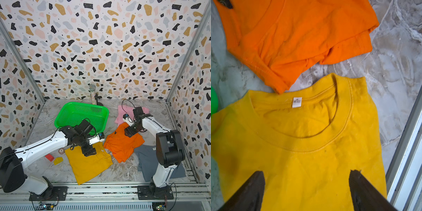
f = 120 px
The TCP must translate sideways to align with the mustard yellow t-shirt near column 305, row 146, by 4 millimetres to the left.
